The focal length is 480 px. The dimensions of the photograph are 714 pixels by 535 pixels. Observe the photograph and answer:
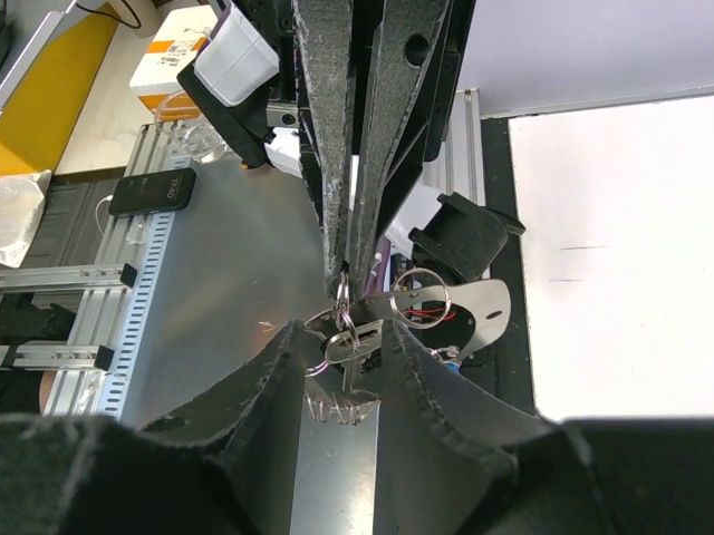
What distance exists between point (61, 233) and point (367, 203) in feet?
6.96

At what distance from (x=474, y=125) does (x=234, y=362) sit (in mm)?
459

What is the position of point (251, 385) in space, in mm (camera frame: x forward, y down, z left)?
(92, 23, 20)

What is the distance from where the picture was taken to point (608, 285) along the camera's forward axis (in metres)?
0.54

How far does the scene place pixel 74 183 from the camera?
2.03 metres

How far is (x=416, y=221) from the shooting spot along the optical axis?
1.567ft

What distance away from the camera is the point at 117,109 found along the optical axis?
214.4cm

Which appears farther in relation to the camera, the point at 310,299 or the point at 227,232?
the point at 227,232

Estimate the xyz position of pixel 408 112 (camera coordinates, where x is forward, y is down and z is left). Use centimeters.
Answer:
(16.1, -5.2, -1.7)

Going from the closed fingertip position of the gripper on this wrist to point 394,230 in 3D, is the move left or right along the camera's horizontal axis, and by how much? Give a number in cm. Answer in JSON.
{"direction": "right", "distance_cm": 4.2}

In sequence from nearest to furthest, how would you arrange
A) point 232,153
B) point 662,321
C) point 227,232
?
1. point 662,321
2. point 227,232
3. point 232,153

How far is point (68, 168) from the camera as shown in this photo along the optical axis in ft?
6.71

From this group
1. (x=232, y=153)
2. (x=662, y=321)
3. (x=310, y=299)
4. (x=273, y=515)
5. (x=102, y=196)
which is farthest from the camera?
(x=102, y=196)

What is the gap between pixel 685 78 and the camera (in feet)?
2.11

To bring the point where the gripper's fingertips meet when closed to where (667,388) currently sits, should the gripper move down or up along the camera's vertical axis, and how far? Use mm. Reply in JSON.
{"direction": "down", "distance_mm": 100}

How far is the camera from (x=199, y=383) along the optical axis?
59.9 cm

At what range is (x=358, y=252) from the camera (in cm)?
16.1

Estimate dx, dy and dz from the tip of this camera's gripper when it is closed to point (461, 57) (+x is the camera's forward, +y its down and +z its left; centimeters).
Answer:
(3.9, -10.1, -4.5)

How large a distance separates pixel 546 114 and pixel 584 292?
0.894ft

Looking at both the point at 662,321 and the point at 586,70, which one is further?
the point at 586,70

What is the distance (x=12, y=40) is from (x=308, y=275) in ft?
1.27

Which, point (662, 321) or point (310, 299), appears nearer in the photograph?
point (662, 321)

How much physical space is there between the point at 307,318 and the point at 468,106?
1.256 ft

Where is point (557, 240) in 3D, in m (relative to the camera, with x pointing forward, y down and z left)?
(0.573, -0.032, -0.237)

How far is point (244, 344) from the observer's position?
0.61 metres

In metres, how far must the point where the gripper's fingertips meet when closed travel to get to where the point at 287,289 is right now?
0.49

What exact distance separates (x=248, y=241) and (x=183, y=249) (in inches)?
4.13
